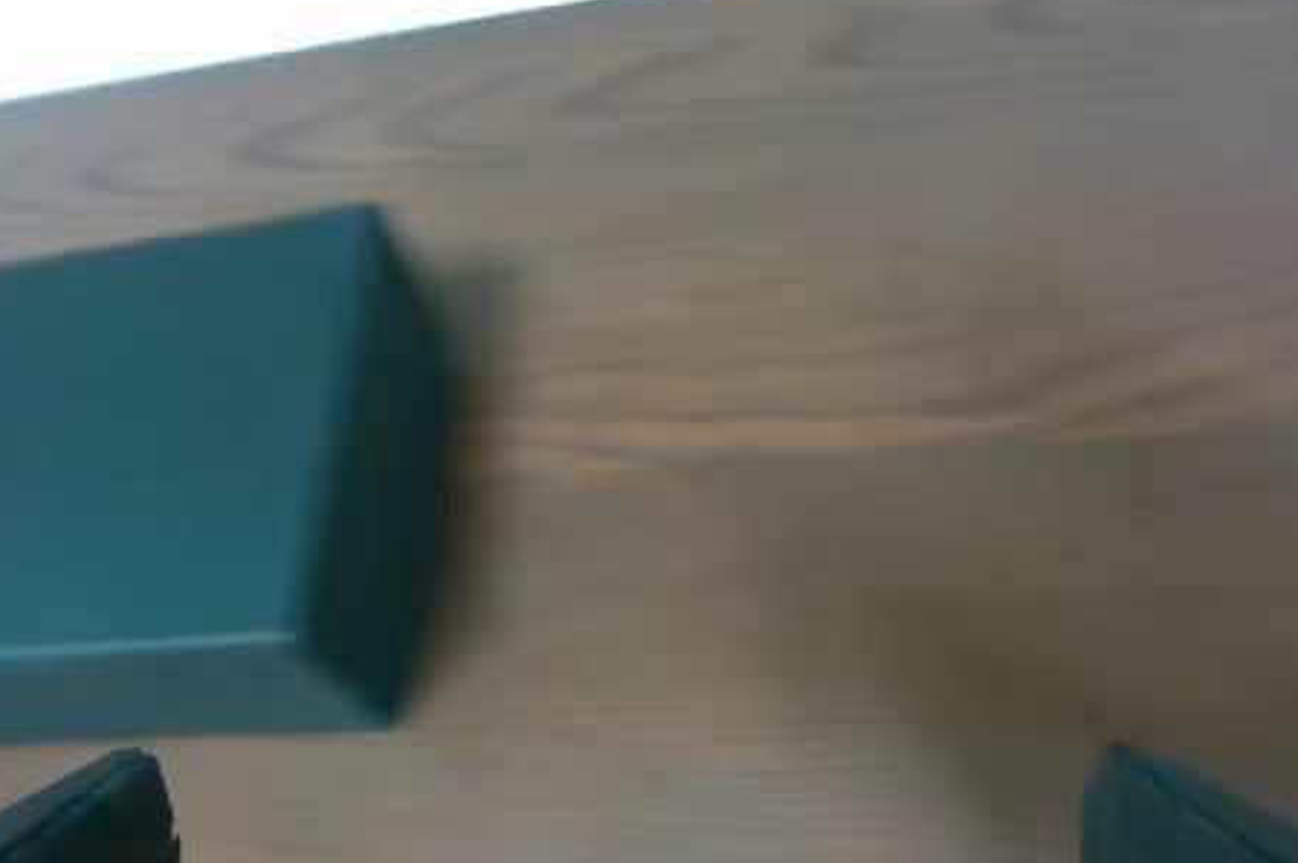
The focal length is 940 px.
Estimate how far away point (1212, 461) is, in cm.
32.7
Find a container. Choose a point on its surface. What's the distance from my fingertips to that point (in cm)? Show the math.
Where the fingertips would meet: at (609, 821), depth ≈ 9.5 cm
Container: at (128, 482), depth ≈ 30.9 cm
Forward = object depth − fingertip depth = 30.9 − 9.5 = 21.4 cm
Right of the fingertips ≈ -15.9 cm
Down from the fingertips ≈ -3.3 cm
Total distance = √(forward² + right² + down²) = √(21.4² + (-15.9)² + (-3.3)²) = 26.9 cm
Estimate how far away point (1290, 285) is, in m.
0.361
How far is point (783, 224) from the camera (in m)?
0.433
